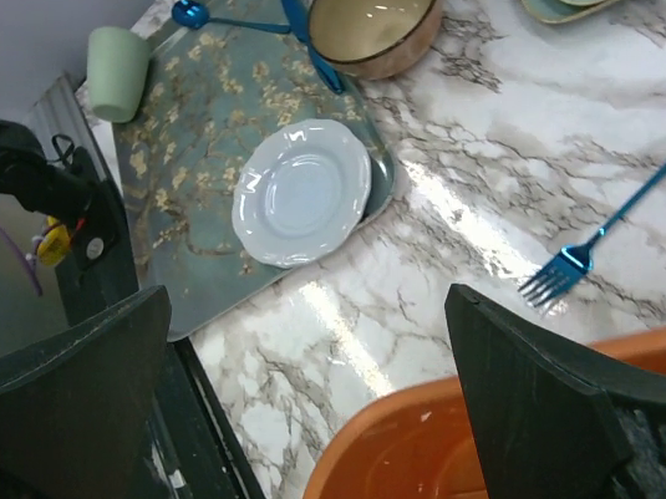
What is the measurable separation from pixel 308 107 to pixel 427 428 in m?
0.36

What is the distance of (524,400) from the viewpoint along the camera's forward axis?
0.304ft

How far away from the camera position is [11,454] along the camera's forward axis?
0.07 meters

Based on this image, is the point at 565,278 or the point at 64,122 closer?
the point at 565,278

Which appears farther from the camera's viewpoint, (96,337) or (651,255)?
(651,255)

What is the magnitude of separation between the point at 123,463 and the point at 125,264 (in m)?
0.50

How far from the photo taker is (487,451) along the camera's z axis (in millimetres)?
115

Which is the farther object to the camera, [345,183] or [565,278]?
[345,183]

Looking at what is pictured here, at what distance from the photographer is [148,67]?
0.67m

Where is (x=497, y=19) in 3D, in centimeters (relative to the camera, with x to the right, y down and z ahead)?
(15.1, -21.2, 44.1)

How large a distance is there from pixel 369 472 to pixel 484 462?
13.9 cm

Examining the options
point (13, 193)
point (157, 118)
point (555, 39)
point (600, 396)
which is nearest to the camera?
point (600, 396)

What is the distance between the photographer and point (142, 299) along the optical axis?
5.13 inches

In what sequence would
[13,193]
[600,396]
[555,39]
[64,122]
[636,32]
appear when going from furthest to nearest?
1. [64,122]
2. [13,193]
3. [555,39]
4. [636,32]
5. [600,396]

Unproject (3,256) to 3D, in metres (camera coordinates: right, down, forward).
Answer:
(-0.489, 0.011, 0.711)

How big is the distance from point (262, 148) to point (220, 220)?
9.0cm

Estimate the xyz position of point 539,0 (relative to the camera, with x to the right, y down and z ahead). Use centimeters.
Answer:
(17.1, -20.6, 39.7)

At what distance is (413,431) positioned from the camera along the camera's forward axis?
250 millimetres

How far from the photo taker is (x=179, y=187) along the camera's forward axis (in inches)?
22.24

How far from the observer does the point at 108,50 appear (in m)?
0.61

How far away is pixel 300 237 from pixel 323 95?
160 millimetres

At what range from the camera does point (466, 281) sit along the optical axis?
386mm
